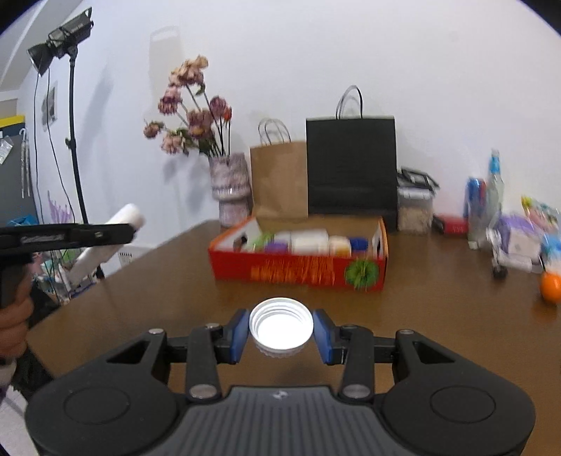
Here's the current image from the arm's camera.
Guess how far the black paper bag located at <351, 165> is from the lens. Answer in meters. Reply in plain English.

I'd say 0.664 meters.

Compare the depth of the point at <83, 104> and the white ribbed plastic screw cap located at <280, 328>; which is closer to the camera? Reply in plain English.

That's the white ribbed plastic screw cap located at <280, 328>.

depth of the brown paper bag located at <278, 179>
Answer in meters. Reply in plain English.

It's about 0.797 meters away.

Hey, which is nearer the camera, the point at <460, 321> or the brown wooden worktop located at <175, 281>? Reply in plain English.

Should be the point at <460, 321>.

From where this photo was taken, how far away is the point at <90, 243>? Answer in meters. Reply in plain English.

The depth is 0.158 meters.

What is the distance between the camera and the point at <290, 143>? Answer in meters. Reply in plain English.

It's about 0.751 meters away.

Find the distance between the point at <130, 147> and the camera. Answer in meters. Reply in plain English.

About 1.041 meters from the camera.

